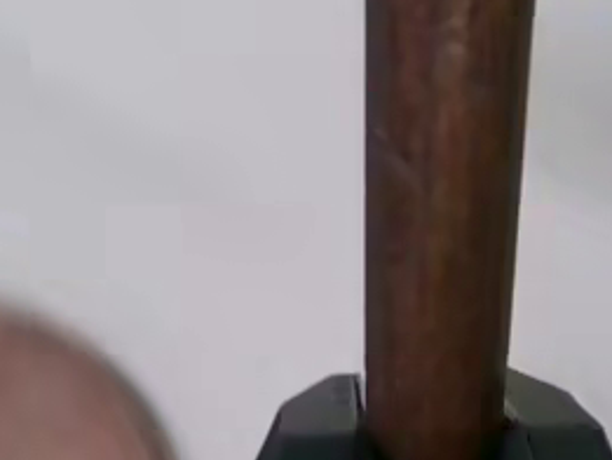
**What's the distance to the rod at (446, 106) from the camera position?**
Depth: 7.2cm.

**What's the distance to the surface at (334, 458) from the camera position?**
Depth: 7.4cm.

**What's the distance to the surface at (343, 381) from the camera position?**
Depth: 9.0cm.

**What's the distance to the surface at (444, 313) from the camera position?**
Depth: 7.4cm.

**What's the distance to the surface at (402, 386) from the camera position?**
Depth: 7.6cm.

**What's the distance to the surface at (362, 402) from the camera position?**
Depth: 8.6cm.

